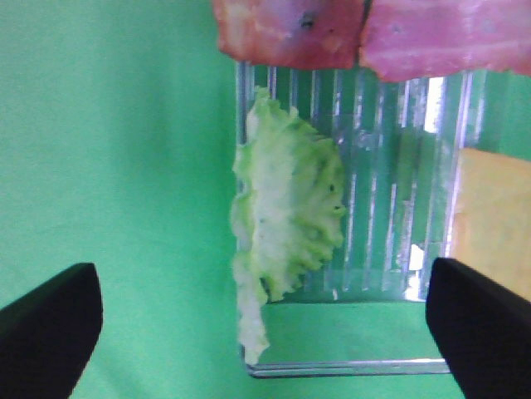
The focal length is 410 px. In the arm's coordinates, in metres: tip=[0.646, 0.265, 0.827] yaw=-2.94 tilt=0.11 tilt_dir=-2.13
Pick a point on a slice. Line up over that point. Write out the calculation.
Slice: pixel (491, 233)
Spot straight below the gripper: (260, 270)
Offset right in the picture ≈ 0.117 m
Offset up in the picture ≈ -0.013 m (as if seen from straight overhead; perspective puts the point's pixel above the landing spot)
Picture right, in the arm's axes = (cos(yaw), sin(yaw)) = (cos(-2.94), sin(-2.94)) = (-0.980, -0.200)
Picture up, in the arm's axes = (-sin(yaw), cos(yaw)) = (0.200, -0.980)
Move = offset right × picture right + offset up × picture up = 0.117 × (-0.980, -0.200) + (-0.013) × (0.200, -0.980) = (-0.117, -0.011) m
Target = tip + move = (0.646, 0.265) + (-0.117, -0.011) = (0.529, 0.254) m
Distance to move = √((-0.117)² + (-0.011)²) = 0.118 m
Already lined up (within 0.02 m)? 0.118 ≥ 0.02, so no
